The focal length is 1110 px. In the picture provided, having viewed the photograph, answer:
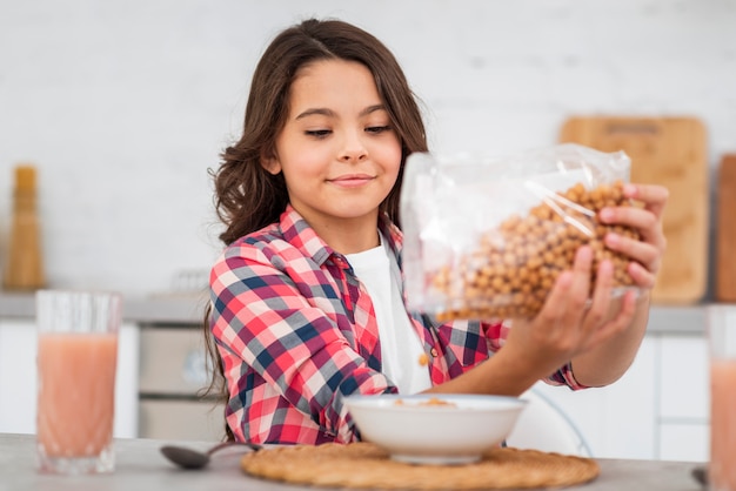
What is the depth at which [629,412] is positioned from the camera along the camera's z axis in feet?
8.22

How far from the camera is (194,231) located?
10.4 feet

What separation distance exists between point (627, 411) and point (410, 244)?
165 cm

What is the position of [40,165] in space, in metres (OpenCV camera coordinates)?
(-0.96, -0.24, 3.25)

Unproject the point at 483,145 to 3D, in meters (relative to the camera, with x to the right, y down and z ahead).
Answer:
(0.32, -0.28, 3.10)

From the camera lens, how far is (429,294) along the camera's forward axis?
0.96 meters

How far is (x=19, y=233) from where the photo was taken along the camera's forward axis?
10.2 ft

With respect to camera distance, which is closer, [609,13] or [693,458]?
[693,458]

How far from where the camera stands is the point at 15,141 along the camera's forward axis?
10.7ft

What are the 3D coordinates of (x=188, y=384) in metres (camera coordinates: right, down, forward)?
(-0.43, 0.34, 2.67)

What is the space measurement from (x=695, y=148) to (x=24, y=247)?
6.09ft

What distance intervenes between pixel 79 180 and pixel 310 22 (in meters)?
1.77

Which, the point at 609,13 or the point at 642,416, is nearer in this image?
the point at 642,416

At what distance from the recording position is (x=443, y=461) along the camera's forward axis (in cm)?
94

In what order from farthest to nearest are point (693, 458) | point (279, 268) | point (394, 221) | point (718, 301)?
point (718, 301), point (693, 458), point (394, 221), point (279, 268)

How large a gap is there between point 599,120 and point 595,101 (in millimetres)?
113

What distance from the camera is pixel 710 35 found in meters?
3.03

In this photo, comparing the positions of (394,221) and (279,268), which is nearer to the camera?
(279,268)

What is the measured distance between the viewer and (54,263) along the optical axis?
324 cm

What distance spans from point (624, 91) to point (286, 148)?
1.76 meters

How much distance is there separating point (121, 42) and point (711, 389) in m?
2.72

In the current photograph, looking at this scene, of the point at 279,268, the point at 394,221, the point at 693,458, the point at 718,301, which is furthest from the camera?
the point at 718,301

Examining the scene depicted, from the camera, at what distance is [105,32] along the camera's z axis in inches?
128
